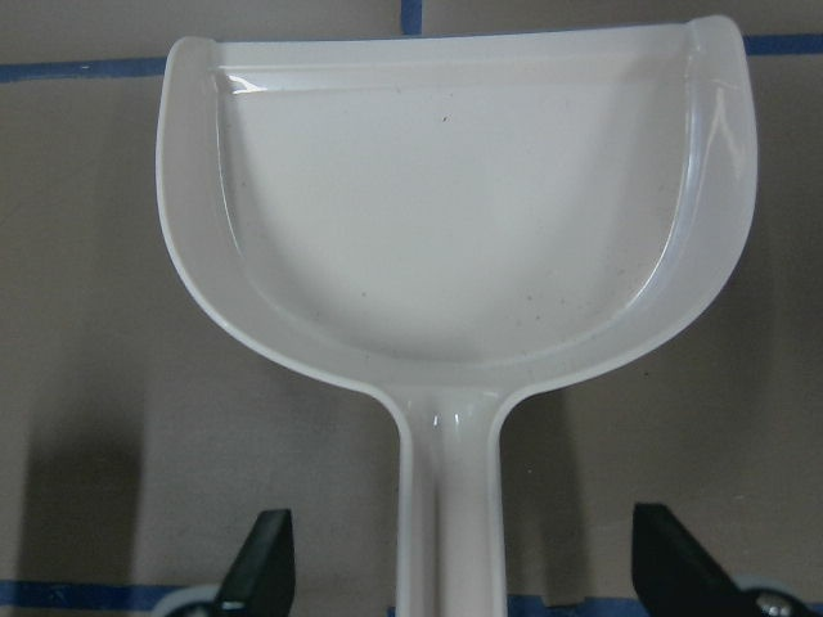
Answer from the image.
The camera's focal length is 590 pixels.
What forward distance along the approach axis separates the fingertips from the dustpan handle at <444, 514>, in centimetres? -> 3.3 cm
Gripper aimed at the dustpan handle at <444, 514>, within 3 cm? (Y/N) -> Y
